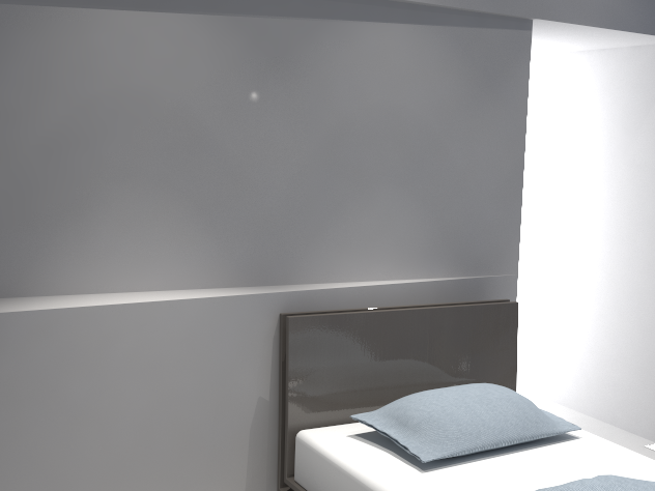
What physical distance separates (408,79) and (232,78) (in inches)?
28.9

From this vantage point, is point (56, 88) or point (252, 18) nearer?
point (56, 88)

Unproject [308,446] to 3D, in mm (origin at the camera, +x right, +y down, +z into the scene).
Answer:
(-65, 695, 3184)

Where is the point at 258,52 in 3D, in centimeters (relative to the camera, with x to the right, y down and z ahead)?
(-25, -70, 334)

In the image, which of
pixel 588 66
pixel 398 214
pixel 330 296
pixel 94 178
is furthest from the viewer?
pixel 588 66

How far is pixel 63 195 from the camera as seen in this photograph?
10.2ft

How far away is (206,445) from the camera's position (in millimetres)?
3249

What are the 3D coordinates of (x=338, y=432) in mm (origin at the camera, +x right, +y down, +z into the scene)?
(40, 662, 3263)

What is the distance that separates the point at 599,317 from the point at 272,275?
2213 mm

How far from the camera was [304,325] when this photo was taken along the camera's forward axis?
10.8ft

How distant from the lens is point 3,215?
3.03 metres

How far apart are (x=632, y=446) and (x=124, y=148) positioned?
2.88 m

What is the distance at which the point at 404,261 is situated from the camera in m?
3.72

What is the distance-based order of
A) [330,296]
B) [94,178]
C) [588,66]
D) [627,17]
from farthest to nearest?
1. [588,66]
2. [627,17]
3. [330,296]
4. [94,178]

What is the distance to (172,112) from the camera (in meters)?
3.23

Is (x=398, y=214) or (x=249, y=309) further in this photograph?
(x=398, y=214)

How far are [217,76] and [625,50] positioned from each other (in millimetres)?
2415

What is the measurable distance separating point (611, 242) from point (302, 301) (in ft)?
7.01

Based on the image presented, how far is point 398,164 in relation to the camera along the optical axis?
12.0 feet

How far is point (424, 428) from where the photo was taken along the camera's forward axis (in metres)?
3.02

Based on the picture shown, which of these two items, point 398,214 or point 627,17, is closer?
point 398,214

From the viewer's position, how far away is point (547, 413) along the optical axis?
3353mm

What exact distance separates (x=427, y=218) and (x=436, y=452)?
3.70 ft
